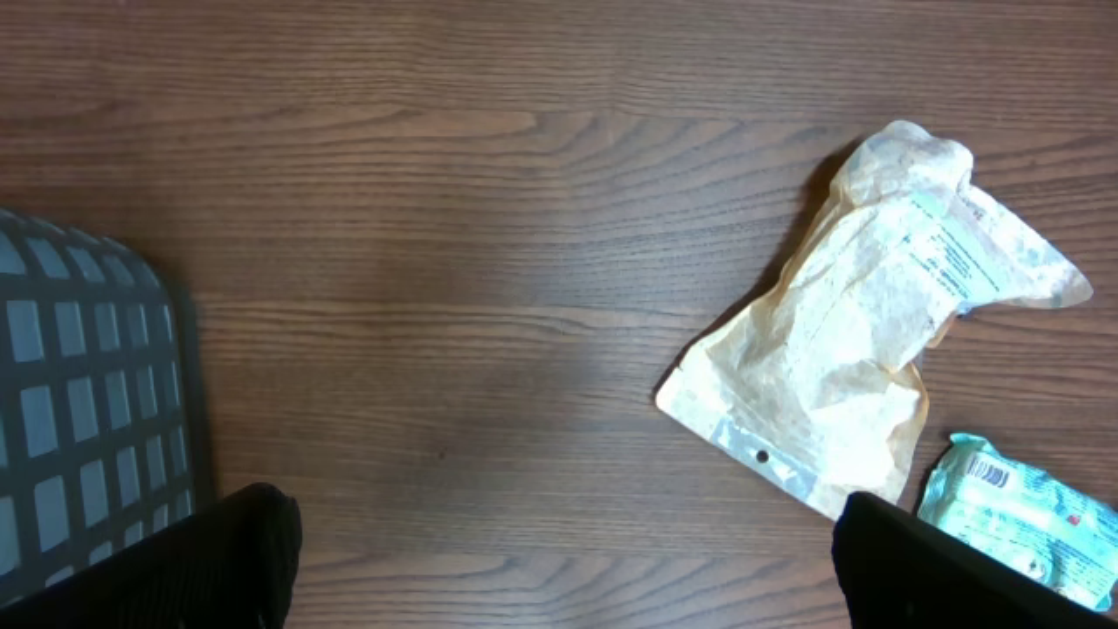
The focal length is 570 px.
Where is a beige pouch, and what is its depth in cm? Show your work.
Location: (793, 387)
Edges: (745, 463), (995, 200)
Apparent size = √((995 - 745)² + (463 - 200)²) = 363 px
True size ≈ 21.0 cm
Depth = focal length · true size / apparent size = 570 · 21.0 / 363 = 33.0 cm
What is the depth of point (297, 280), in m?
0.358
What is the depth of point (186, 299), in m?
0.357
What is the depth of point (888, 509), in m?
0.084
